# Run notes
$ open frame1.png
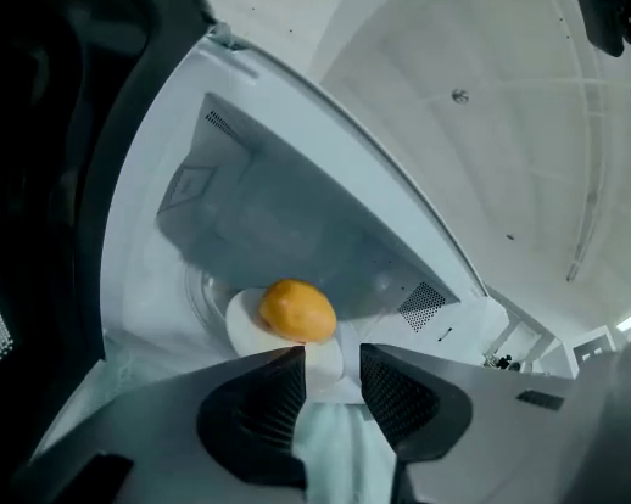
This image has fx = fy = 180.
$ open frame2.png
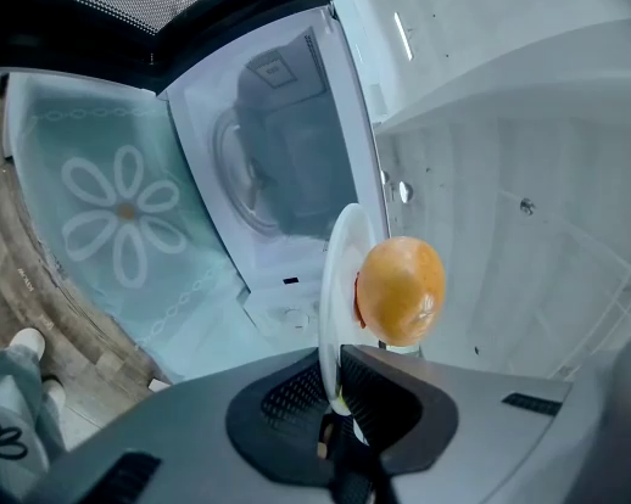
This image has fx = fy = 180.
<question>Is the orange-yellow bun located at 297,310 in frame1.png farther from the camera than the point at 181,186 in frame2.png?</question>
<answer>Nope</answer>
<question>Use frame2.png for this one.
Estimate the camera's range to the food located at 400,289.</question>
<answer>Approximately 11.7cm</answer>
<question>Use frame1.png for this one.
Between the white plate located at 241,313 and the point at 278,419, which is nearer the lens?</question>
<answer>The point at 278,419</answer>
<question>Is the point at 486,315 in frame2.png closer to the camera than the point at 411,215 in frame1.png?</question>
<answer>Nope</answer>
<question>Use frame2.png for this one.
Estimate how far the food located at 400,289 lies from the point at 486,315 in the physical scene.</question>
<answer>Approximately 459.0cm</answer>
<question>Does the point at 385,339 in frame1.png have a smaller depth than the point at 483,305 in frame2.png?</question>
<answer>Yep</answer>
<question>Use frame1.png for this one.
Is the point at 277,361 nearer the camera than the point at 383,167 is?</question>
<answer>Yep</answer>
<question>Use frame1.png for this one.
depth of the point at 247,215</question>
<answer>Approximately 33.4cm</answer>
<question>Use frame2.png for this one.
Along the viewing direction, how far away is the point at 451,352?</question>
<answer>Approximately 353.7cm</answer>
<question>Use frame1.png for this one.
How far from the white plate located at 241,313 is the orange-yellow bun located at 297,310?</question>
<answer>Approximately 6.3cm</answer>
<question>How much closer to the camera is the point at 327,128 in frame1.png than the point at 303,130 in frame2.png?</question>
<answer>31.1cm</answer>
